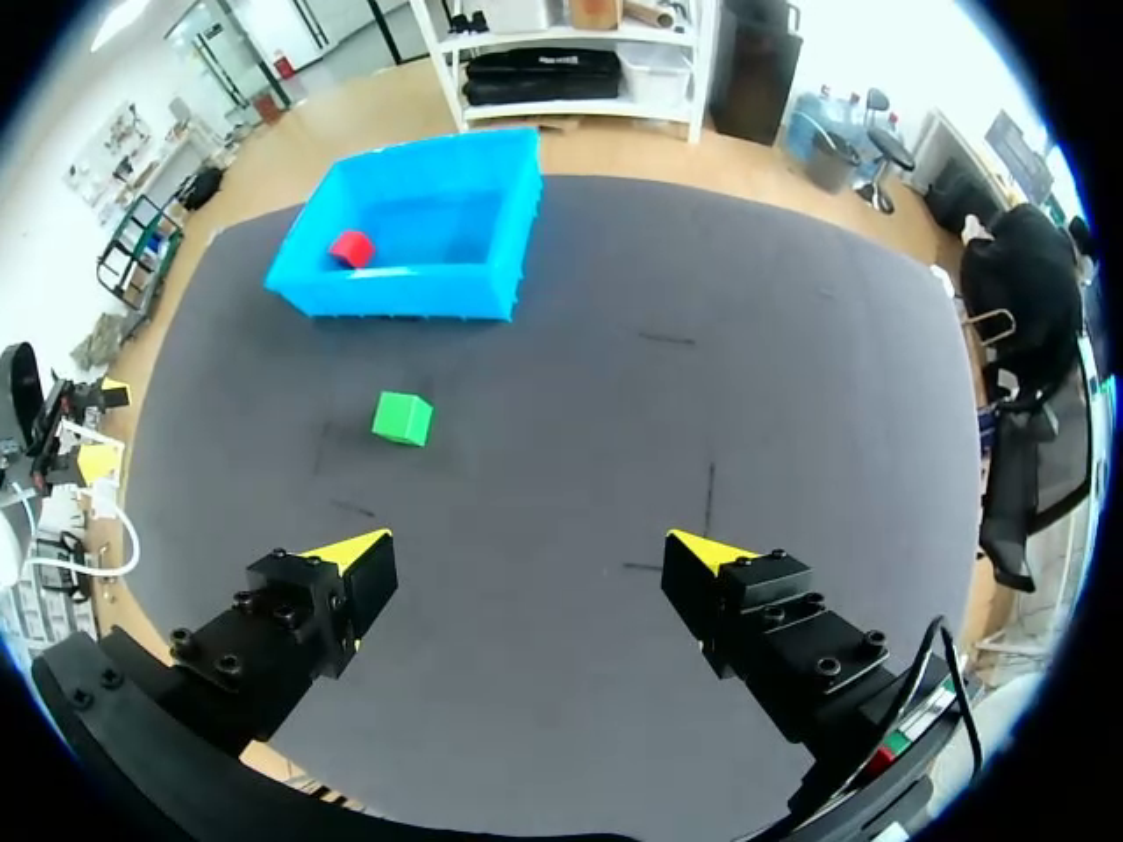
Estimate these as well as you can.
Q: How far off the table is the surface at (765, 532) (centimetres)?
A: 0.0 cm.
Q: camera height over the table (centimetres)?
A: 24.6 cm.
